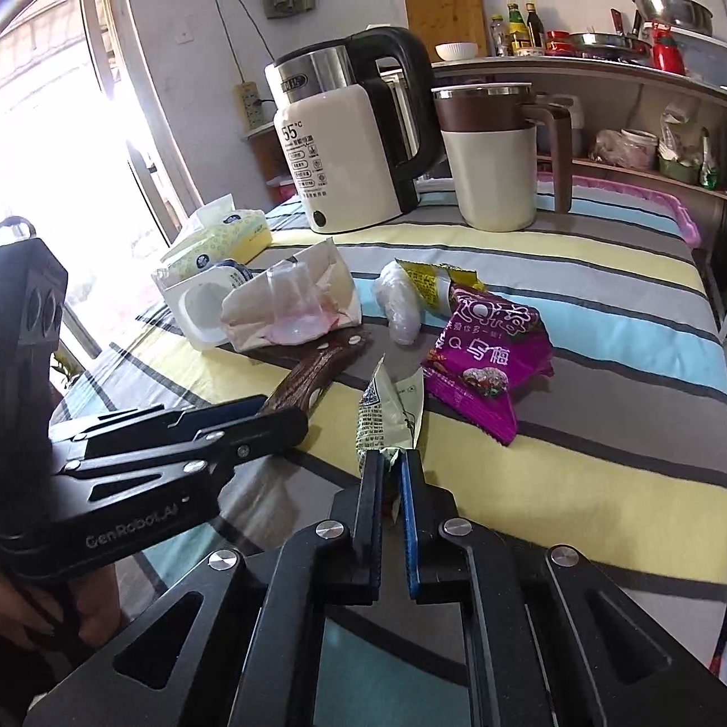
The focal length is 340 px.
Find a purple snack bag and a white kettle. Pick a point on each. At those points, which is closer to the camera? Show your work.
Purple snack bag: at (494, 341), depth ≈ 14.3 cm
White kettle: at (339, 130), depth ≈ 27.3 cm
Comparison: 14.3 < 27.3
Closer: purple snack bag
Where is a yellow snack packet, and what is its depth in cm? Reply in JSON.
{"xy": [432, 278], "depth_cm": 18.9}
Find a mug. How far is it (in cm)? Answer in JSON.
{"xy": [488, 122], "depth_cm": 20.4}
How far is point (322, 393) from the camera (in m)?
0.190
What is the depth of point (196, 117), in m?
0.873
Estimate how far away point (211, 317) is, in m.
0.250
